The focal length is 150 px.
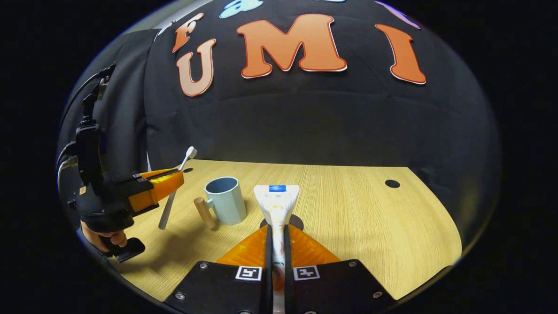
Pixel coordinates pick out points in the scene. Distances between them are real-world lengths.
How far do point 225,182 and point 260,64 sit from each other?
1.454 ft

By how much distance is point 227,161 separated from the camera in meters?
0.672

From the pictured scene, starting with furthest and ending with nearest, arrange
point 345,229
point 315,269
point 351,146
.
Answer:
point 351,146
point 345,229
point 315,269

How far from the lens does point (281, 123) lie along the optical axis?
1.692 ft

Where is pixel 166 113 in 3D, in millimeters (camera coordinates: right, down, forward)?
(-641, -290, 647)

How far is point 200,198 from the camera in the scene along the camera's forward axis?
236 millimetres

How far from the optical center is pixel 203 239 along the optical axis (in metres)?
0.236

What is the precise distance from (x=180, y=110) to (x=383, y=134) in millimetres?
912

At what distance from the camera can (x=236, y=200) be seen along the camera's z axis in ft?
0.907

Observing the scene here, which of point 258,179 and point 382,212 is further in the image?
point 258,179

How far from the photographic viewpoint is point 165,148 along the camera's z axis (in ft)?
2.471

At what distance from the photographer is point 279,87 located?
0.452m

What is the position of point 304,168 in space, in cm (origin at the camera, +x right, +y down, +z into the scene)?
(9.1, 4.8, 52.8)

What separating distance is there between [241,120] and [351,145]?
41.6 cm

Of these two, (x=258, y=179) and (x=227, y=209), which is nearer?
(x=227, y=209)

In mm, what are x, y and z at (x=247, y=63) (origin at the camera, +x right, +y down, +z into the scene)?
(-109, -382, 433)

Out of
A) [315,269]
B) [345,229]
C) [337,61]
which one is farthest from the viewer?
[337,61]

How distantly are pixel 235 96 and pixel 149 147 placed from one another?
0.760m

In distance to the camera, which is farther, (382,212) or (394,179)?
(394,179)

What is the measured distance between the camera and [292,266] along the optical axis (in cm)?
7.2

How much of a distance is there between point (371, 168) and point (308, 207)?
301 millimetres

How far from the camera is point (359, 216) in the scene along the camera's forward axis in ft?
0.876

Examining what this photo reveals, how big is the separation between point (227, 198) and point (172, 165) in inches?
31.11
